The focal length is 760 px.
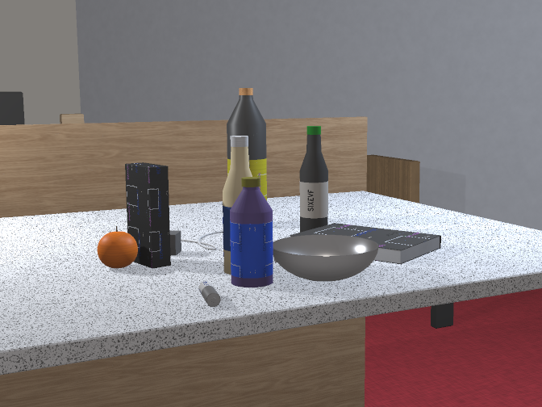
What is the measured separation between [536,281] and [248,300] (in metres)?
0.508

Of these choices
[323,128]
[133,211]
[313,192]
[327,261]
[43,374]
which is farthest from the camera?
[323,128]

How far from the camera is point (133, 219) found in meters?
1.363

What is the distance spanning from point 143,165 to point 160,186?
4.8 cm

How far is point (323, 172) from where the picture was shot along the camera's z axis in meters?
1.580

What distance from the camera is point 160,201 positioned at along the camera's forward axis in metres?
1.321

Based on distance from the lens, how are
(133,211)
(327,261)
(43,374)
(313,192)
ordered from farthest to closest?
(43,374) > (313,192) > (133,211) > (327,261)

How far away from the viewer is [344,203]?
206.2cm

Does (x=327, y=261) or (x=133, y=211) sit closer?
(x=327, y=261)

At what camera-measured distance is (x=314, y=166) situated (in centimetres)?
157.5

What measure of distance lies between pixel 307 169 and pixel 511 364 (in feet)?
5.264

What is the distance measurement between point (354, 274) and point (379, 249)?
6.26 inches

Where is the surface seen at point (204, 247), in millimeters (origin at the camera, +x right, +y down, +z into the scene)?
(-130, 86, 1490)

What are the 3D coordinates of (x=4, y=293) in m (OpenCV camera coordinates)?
(-0.409, 0.138, 1.177)

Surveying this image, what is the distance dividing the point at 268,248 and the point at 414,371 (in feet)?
5.619

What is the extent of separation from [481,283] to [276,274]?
33.8 cm

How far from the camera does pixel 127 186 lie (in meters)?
1.370

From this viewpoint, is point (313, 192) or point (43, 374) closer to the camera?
point (313, 192)

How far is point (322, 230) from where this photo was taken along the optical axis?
5.010ft

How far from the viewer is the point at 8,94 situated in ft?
7.719

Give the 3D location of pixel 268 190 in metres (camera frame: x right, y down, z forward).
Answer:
(-0.006, -0.038, 2.168)

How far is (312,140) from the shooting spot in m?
1.579

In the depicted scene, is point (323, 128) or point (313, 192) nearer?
point (313, 192)
